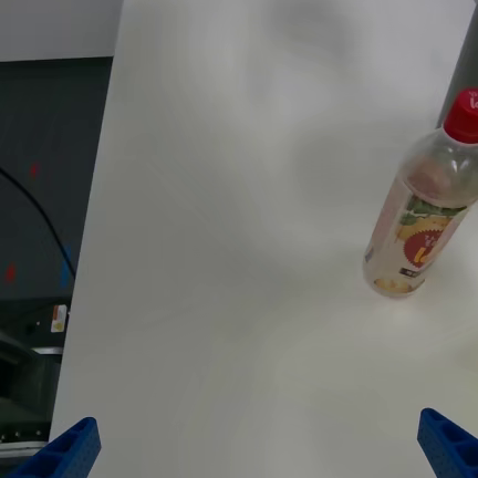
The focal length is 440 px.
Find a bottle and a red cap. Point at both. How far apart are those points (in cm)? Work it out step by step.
Bottle: pixel (437, 182), depth ~ 32.3 cm
Red cap: pixel (473, 115), depth ~ 28.3 cm
Difference in the image plane ~ 3.4 cm
Depth difference = 32.3 - 28.3 = 4.0 cm
Total distance = sqrt(difference in the image plane**2 + depth difference**2) = sqrt(3.4**2 + 4.0**2) = 5.2 cm
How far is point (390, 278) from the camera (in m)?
0.430
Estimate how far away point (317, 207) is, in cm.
51.3
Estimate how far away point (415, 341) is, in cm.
43.3
